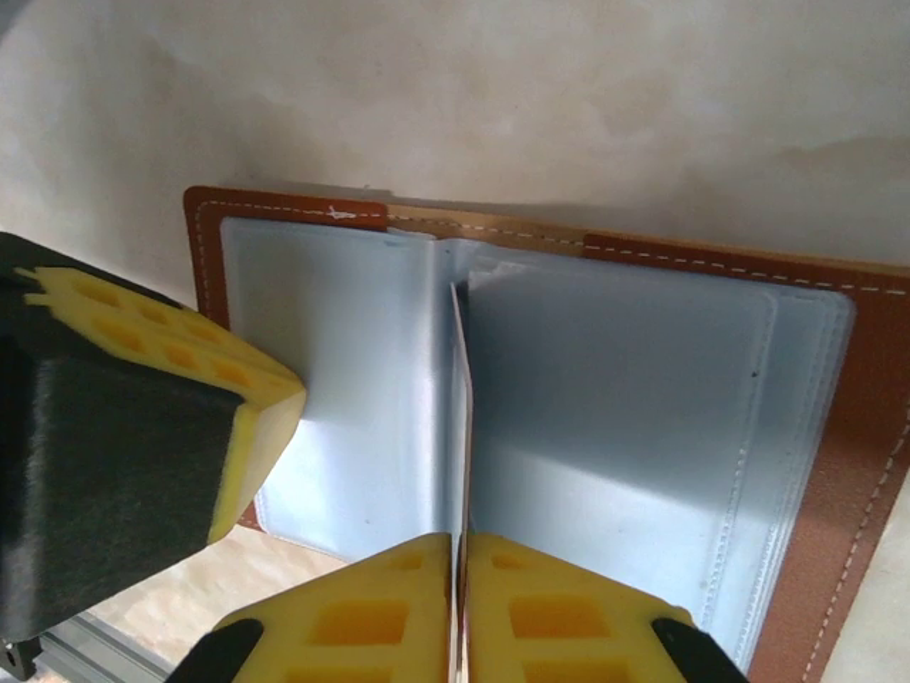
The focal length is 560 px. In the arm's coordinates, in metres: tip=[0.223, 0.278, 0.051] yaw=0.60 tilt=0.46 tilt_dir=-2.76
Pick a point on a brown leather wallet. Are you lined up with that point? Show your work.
Brown leather wallet: at (860, 458)
Going straight down, the gripper lands at: (529, 454)
Offset right in the image ~ 0.060 m
Offset up in the image ~ 0.013 m
Image right, in the arm's axes = (cos(yaw), sin(yaw)) = (cos(0.60), sin(0.60)) = (0.825, 0.565)
Image up, in the arm's axes = (-sin(yaw), cos(yaw)) = (-0.565, 0.825)
Move = offset right * image right + offset up * image up = 0.060 * (0.825, 0.565) + 0.013 * (-0.565, 0.825) = (0.042, 0.045) m
Target = tip + move = (0.223, 0.278) + (0.042, 0.045) = (0.265, 0.323) m
Distance to move = sqrt(0.042**2 + 0.045**2) = 0.062 m
Lined up (within 0.02 m)? 0.062 >= 0.02, so no
